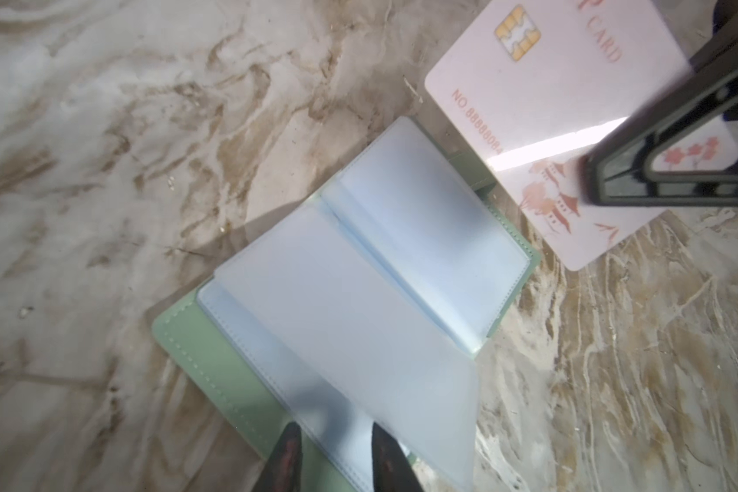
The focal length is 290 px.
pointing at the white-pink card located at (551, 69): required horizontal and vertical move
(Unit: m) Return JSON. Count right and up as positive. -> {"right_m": 0.068, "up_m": 0.100}
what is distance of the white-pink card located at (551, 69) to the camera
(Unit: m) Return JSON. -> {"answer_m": 0.091}
